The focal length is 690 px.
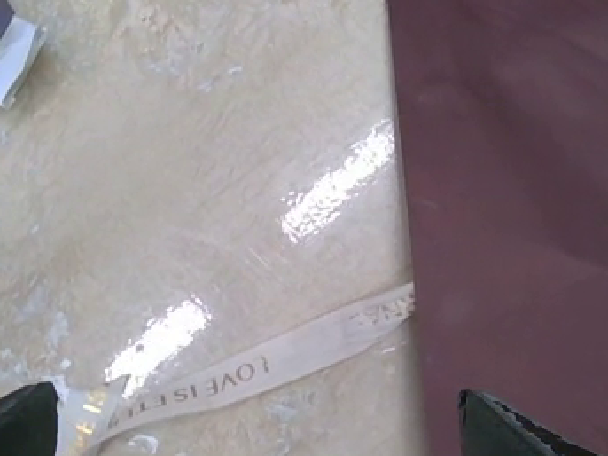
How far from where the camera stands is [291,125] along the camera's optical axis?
0.364 m

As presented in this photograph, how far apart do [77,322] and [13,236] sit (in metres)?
0.056

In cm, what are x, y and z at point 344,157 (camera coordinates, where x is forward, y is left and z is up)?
(36.1, -2.1, 3.6)

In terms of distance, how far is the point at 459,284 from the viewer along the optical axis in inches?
13.58

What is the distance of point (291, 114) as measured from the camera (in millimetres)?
365

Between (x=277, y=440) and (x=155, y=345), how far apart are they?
7.9cm

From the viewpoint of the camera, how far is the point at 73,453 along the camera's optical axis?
0.338m

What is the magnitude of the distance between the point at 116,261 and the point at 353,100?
0.148m

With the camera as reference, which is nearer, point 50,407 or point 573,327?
point 50,407

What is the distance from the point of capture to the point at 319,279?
1.154 ft

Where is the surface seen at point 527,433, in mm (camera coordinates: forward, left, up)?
(111, -37, -34)

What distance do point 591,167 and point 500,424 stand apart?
274mm

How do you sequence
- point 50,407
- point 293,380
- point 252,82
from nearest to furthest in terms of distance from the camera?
point 50,407
point 293,380
point 252,82

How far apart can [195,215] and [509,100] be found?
0.565 feet

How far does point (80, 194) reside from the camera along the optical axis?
35.8cm

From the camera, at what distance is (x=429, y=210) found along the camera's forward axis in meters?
0.351

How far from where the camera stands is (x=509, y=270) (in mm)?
348

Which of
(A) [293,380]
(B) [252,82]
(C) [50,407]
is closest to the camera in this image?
(C) [50,407]

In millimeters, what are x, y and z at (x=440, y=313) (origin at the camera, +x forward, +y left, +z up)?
(341, -67, -42)

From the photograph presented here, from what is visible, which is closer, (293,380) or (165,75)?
(293,380)

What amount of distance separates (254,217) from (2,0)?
0.165 m

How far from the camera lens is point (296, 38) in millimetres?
371
